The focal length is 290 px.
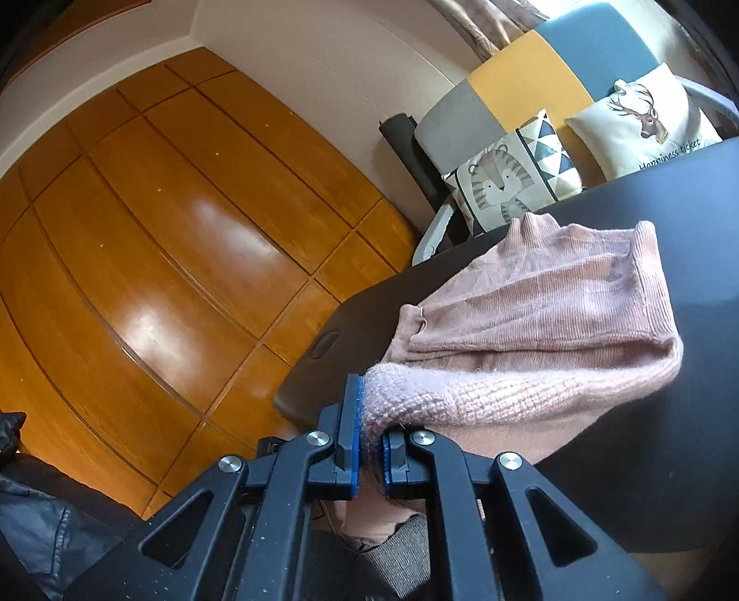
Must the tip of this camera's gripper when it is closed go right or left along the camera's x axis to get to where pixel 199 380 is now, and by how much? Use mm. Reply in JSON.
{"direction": "left", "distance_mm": 620}

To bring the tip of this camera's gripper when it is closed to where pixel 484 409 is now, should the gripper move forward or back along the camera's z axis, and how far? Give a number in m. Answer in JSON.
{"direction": "back", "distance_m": 0.032}

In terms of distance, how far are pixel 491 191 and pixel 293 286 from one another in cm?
89.9

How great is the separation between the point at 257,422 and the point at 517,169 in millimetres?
1326

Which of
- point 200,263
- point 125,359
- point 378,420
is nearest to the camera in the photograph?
point 378,420

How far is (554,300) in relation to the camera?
279 millimetres

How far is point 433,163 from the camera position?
1095 millimetres

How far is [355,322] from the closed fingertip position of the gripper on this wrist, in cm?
77.6

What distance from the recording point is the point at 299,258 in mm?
1268

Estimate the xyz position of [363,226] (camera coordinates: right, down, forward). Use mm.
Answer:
(-1, -443, 1511)

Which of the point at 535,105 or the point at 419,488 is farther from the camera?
the point at 535,105

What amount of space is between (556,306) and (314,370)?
756mm

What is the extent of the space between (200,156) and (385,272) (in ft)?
3.790

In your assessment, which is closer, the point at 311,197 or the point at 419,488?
the point at 419,488

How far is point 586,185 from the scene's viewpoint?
63.9cm

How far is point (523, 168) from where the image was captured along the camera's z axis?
0.741 meters

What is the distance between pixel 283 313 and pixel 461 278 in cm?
84.0

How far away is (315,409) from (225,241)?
82.9 cm

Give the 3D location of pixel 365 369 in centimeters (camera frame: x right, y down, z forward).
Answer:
(0.3, 13.8, 61.8)

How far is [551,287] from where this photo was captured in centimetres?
29.4

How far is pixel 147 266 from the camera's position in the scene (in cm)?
87.1

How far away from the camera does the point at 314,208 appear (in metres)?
1.368

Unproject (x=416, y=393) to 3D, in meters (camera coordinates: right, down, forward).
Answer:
(0.018, 0.030, 0.094)

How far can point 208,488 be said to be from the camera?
5.3cm

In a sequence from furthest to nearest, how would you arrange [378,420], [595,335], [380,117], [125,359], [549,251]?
[380,117] → [125,359] → [549,251] → [595,335] → [378,420]

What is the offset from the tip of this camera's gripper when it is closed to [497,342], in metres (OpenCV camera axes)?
(0.162, 0.006, 0.186)

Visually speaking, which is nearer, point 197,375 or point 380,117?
point 197,375
